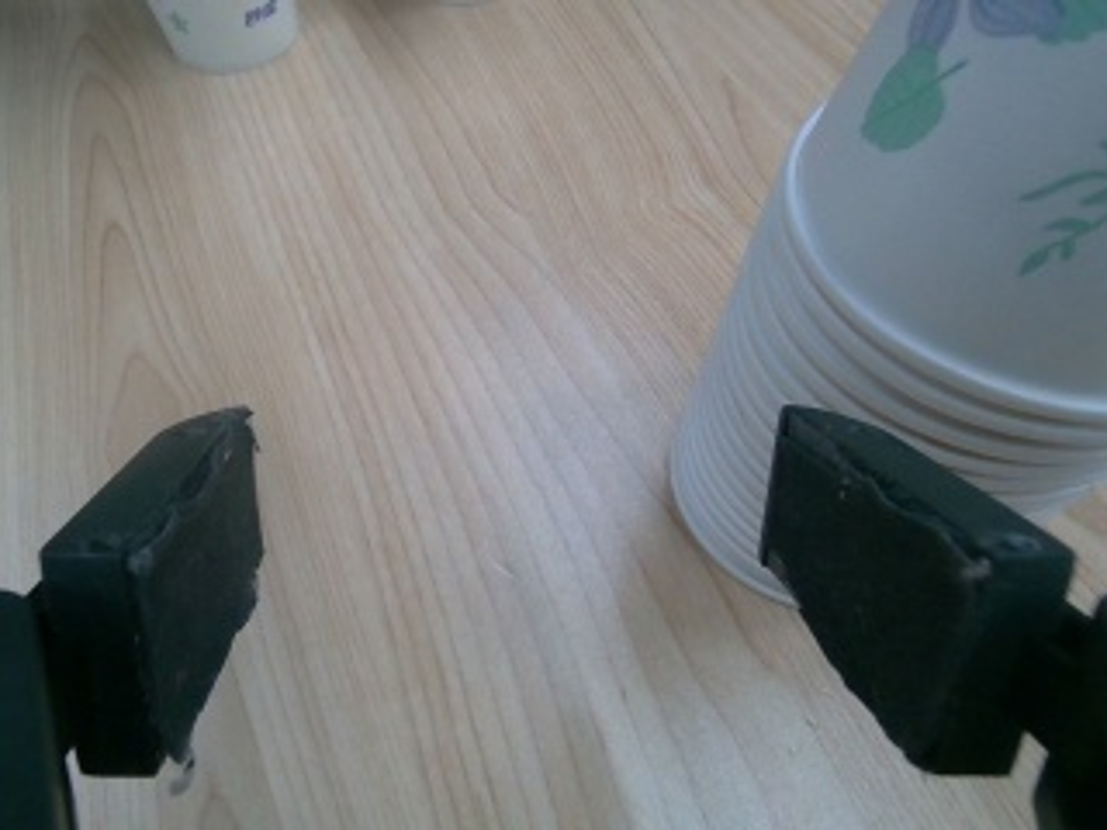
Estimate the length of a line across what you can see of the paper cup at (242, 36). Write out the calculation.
Physical size ≈ 4.9 cm
Edge pixels: (167, 36), (295, 36)
Size in the image = 295 − 167 = 128 px
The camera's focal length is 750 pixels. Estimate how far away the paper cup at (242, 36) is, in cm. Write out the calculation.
Distance from the camera = focal length × physical size / size in the image = 750 × 4.9 / 128 = 28.7 cm
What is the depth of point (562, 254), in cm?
23.8
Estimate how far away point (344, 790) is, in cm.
16.5
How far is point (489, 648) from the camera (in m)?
0.178
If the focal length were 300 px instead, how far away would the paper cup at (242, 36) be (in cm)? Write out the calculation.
Distance from the camera = focal length × physical size / size in the image = 300 × 4.9 / 128 = 11.5 cm
